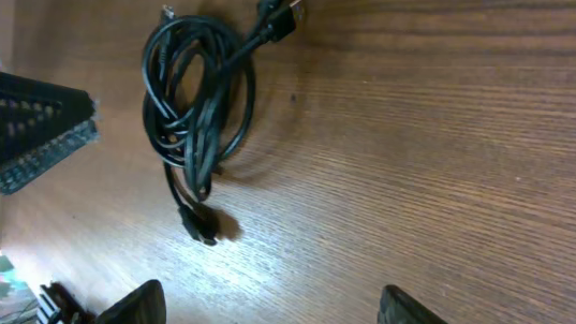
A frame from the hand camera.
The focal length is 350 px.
> In three-dimensional space, how far apart are the spot at (185, 267) and the spot at (395, 290)? Roughly is fine.
Approximately 25 centimetres.
> Tell me which of the spot at (312, 41) and the spot at (192, 87) sits nearer to the lens.
That's the spot at (312, 41).
> The spot at (93, 223) is how far from the camera? Roughly is fine.
That's 42 centimetres.
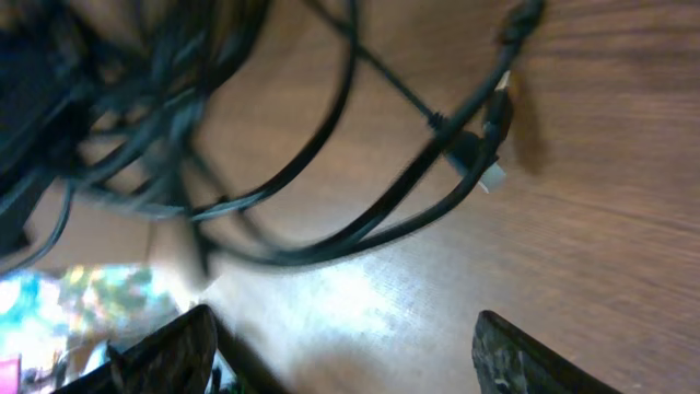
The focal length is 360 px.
> In three-dimensional space, how far apart are the spot at (674, 339) and the spot at (295, 198)? Roughly is fine.
Approximately 29 centimetres.
> Tell me which of the spot at (199, 378) and the spot at (674, 339) sits nearer to the lens.
That's the spot at (199, 378).
> The spot at (295, 198) is how far from the camera? Roughly is fine.
That's 36 centimetres.
